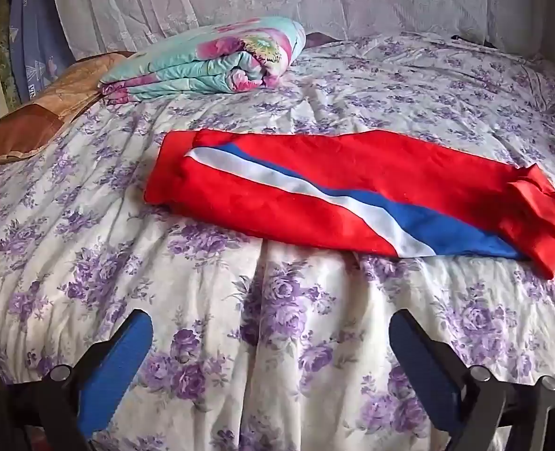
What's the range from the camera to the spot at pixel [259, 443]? approximately 12.4 cm
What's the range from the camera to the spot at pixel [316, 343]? approximately 16.9 cm
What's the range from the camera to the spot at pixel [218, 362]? approximately 15.1 cm
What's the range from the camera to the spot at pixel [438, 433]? approximately 11.5 cm
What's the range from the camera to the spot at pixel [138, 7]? approximately 70.2 cm
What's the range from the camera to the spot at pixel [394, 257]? approximately 21.1 cm
